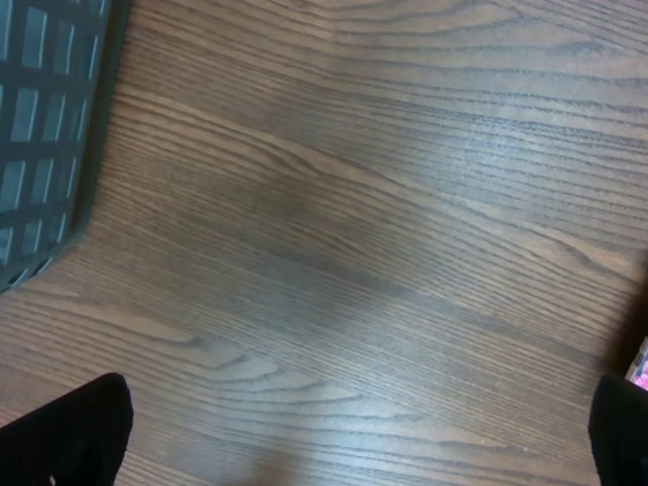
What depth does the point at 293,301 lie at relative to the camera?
326mm

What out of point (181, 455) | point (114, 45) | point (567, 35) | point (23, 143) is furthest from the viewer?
point (181, 455)

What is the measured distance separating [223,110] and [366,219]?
0.124 m

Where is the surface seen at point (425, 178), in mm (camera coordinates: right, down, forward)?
(70, -44, 295)

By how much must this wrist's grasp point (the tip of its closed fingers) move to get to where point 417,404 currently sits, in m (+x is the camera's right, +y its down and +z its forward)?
(0.066, 0.089, 0.233)

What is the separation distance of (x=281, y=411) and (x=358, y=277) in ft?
0.411

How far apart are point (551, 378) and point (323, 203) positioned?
0.689 ft

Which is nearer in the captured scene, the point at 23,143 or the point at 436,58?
the point at 23,143

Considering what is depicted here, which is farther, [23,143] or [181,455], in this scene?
[181,455]

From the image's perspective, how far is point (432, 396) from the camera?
1.067 ft

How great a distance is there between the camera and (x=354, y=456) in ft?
1.131

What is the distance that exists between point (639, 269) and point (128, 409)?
320 millimetres

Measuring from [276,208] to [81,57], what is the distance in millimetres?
143

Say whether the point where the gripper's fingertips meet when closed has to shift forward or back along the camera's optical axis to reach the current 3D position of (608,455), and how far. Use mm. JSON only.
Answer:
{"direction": "back", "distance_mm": 17}

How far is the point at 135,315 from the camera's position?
34.7 cm

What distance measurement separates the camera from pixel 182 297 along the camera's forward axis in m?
0.338

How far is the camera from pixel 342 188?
11.98 inches

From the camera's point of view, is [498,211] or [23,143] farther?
[498,211]

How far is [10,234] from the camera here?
0.241 metres

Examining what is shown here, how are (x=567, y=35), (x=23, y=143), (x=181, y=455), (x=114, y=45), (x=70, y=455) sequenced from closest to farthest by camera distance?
(x=70, y=455) → (x=23, y=143) → (x=567, y=35) → (x=114, y=45) → (x=181, y=455)

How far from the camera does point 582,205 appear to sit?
0.930ft

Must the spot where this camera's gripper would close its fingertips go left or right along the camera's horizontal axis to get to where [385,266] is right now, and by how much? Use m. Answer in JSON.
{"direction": "right", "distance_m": 0.039}

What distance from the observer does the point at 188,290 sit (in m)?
0.336

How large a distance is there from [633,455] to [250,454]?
1.100 feet

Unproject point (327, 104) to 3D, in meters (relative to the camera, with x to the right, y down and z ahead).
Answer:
(0.003, -0.093, 0.295)

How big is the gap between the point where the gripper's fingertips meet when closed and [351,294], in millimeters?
224

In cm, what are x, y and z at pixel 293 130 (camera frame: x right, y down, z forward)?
(-2.0, -7.7, 30.1)
